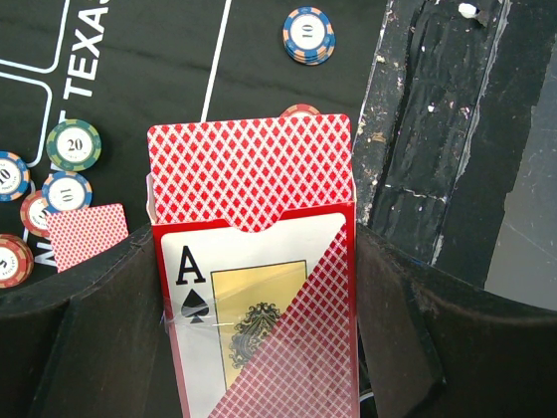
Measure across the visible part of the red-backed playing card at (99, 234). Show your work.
Real size ≈ 6.3 cm
Opposite edges: (52, 243), (126, 229)
Size in the image = √((126 - 52)² + (243 - 229)²) = 75 px
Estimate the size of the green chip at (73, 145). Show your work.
Real size ≈ 4.2 cm
Opposite edges: (55, 164), (93, 126)
Size in the image = √((93 - 55)² + (164 - 126)²) = 54 px
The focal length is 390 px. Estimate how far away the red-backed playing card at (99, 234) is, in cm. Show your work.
Distance = focal length × real size / size in the image = 390 × 6.3 / 75 = 32.8 cm
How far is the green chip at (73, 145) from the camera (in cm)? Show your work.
Distance = focal length × real size / size in the image = 390 × 4.2 / 54 = 30.3 cm
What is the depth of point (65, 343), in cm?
7.1
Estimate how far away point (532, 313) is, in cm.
6.6
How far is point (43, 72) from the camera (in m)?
0.32
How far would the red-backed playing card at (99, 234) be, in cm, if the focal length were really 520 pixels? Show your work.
Distance = focal length × real size / size in the image = 520 × 6.3 / 75 = 43.7 cm
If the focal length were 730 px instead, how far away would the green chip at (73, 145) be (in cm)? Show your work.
Distance = focal length × real size / size in the image = 730 × 4.2 / 54 = 56.8 cm
